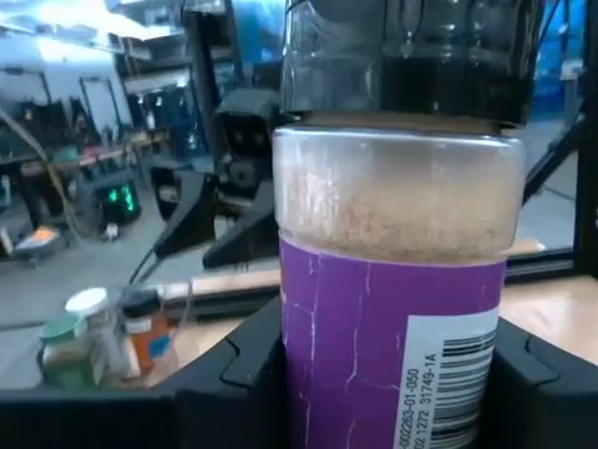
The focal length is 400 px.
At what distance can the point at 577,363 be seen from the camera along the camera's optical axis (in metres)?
0.061

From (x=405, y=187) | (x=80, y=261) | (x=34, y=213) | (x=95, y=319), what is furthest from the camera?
(x=34, y=213)

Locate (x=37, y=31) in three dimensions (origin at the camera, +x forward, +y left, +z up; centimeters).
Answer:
(432.1, 269.3, 199.2)

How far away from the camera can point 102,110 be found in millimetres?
4490

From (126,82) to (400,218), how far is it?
17.057 ft

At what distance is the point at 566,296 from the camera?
0.536 m

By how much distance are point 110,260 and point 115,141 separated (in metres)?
1.626

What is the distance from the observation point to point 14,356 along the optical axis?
2.276 meters

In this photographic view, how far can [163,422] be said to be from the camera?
0.036m

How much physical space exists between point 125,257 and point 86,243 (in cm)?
82.0

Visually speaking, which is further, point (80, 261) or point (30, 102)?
point (30, 102)

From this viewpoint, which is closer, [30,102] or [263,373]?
[263,373]

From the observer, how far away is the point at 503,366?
0.063 meters

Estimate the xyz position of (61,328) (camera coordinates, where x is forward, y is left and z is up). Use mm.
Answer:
(440, 252, -111)

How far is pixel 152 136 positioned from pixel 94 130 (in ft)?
1.946

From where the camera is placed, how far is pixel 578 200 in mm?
558

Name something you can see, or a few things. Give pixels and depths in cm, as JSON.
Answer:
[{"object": "purple-labelled jar", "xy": [391, 311], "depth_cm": 5.8}]

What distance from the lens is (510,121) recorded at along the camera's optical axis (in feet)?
0.190
